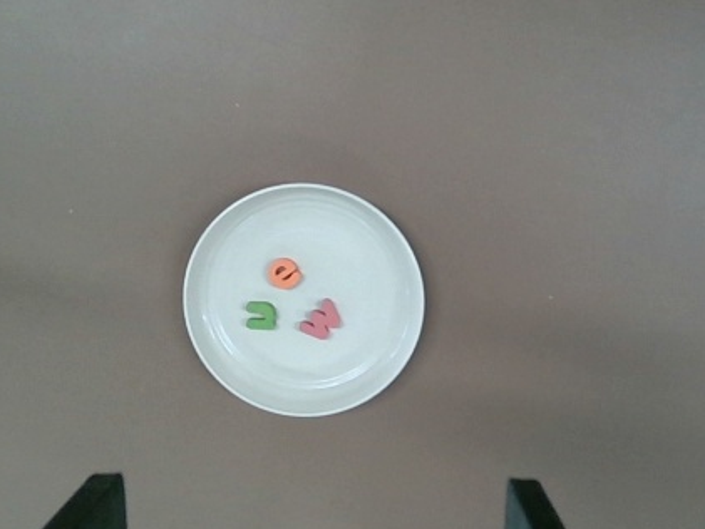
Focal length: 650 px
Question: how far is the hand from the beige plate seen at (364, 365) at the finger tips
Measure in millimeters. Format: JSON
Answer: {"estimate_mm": 398}

